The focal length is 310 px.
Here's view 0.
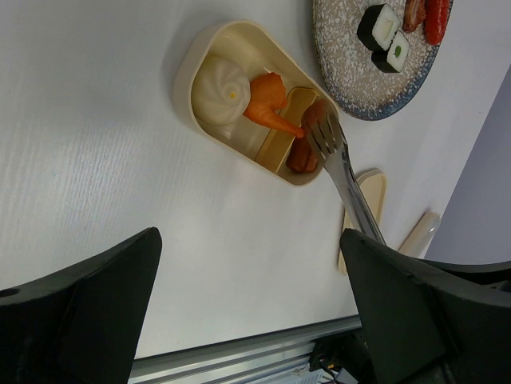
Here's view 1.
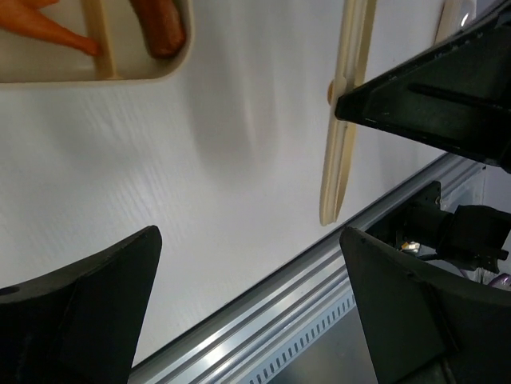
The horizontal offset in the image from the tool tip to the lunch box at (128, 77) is 3.8 in to the left.
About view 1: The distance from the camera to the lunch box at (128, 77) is 9.3 in.
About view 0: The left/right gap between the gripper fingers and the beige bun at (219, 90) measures 1.2 in to the left.
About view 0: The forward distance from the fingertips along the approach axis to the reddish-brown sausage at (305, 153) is 7.3 in.
